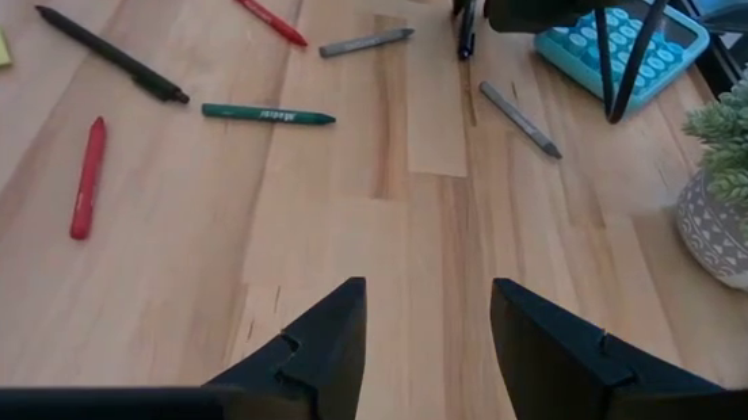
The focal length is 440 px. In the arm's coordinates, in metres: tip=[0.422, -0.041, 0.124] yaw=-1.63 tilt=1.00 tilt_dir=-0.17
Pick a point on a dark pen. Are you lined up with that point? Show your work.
Dark pen: at (147, 79)
Going straight down, the gripper lands at: (373, 413)
Gap right in the picture ~ -0.161 m
Gap up in the picture ~ 0.202 m
Picture right, in the arm's axes = (cos(yaw), sin(yaw)) = (cos(-1.63), sin(-1.63)) = (-0.059, -0.998)
Picture up, in the arm's axes = (-sin(yaw), cos(yaw)) = (0.998, -0.059)
Move = gap right * picture right + gap up * picture up = -0.161 * (-0.059, -0.998) + 0.202 * (0.998, -0.059) = (0.211, 0.149) m
New position = tip + move = (0.422, -0.041) + (0.211, 0.149) = (0.633, 0.108) m
Distance to move = sqrt(0.211**2 + 0.149**2) = 0.258 m
Lined up (within 0.02 m)? 0.258 >= 0.02, so no
